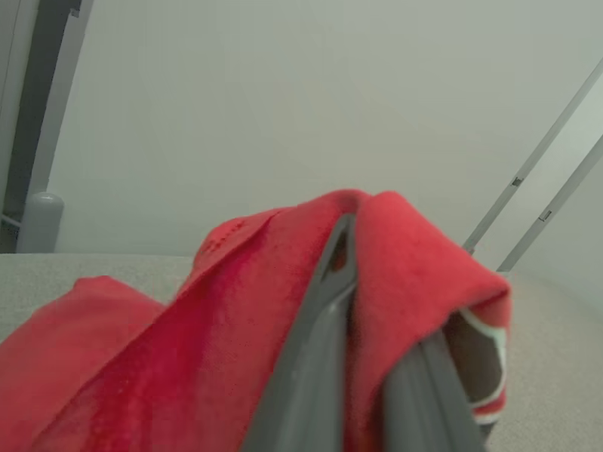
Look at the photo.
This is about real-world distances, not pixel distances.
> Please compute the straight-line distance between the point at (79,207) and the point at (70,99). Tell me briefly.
About 15.7 cm.
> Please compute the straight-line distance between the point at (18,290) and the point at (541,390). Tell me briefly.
About 47.7 cm.
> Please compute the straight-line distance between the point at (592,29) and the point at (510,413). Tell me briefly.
About 89.1 cm.
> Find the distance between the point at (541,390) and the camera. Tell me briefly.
37.1 cm.
